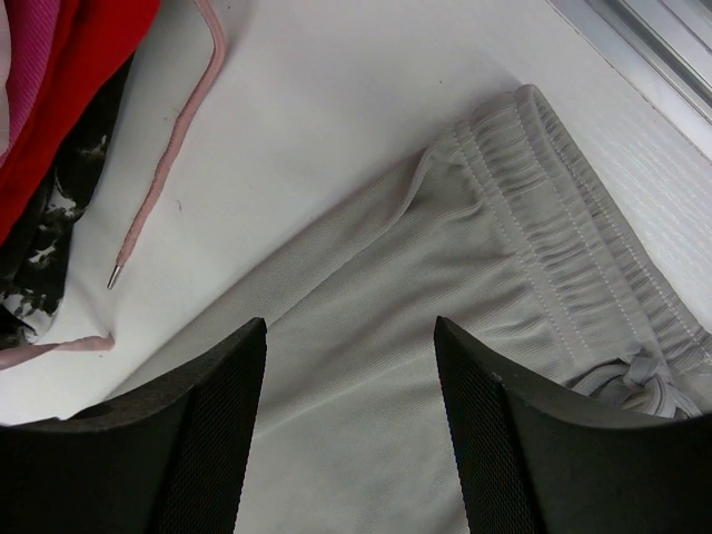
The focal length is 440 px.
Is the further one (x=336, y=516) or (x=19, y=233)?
(x=336, y=516)

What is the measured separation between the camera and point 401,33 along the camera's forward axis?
0.614 feet

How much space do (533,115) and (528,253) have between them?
57 millimetres

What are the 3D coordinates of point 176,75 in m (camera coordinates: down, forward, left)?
(-0.094, 0.211, 0.087)

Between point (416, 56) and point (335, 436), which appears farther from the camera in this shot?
point (335, 436)

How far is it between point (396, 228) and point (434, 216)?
0.018 meters

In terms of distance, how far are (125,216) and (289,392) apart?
0.131 metres

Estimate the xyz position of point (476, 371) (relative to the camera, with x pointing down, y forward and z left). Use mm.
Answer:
(24, 101, -29)

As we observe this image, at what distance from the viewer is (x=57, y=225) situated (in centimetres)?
22.3

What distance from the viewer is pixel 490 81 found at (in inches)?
7.23

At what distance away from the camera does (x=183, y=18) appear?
0.205 m

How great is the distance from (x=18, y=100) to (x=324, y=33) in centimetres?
12.1

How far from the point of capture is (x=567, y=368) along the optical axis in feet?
0.642

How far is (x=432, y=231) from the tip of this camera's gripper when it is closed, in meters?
0.071

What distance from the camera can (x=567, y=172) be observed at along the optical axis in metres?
0.173

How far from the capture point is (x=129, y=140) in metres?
0.224

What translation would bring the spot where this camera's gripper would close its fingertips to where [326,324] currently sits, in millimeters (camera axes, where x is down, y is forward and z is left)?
(8, 71, 12)

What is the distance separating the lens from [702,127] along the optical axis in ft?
0.564

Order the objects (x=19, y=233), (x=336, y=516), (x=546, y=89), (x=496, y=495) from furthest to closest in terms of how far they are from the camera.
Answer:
(x=336, y=516) > (x=19, y=233) > (x=546, y=89) > (x=496, y=495)

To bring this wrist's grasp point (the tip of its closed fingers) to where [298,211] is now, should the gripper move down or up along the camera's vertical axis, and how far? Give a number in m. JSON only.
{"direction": "up", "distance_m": 0.048}

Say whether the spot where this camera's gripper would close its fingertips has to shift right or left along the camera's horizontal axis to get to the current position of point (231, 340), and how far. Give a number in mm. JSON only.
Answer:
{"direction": "left", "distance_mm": 33}

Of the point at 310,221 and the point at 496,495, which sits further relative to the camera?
the point at 310,221

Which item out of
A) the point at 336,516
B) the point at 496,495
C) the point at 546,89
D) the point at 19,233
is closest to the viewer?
the point at 496,495

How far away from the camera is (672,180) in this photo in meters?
0.177

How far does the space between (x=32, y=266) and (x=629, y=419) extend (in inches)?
10.70

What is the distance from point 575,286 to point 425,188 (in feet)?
0.253

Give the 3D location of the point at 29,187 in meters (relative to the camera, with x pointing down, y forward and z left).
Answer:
(-0.035, 0.186, 0.140)
